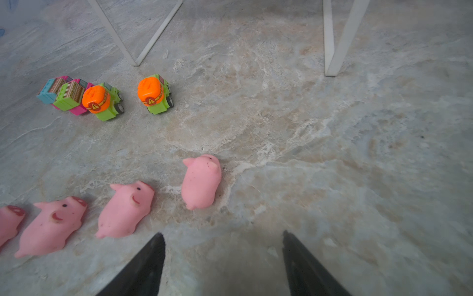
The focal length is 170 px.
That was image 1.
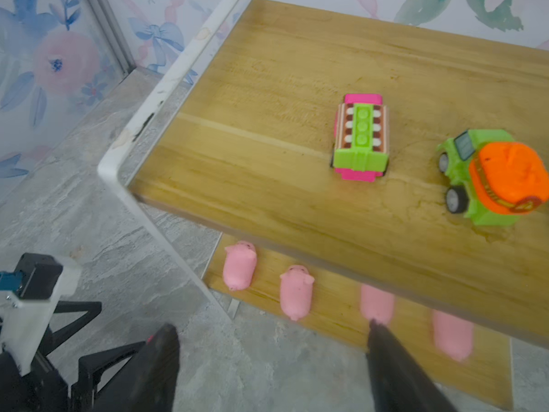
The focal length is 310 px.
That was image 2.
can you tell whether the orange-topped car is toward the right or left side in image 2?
Right

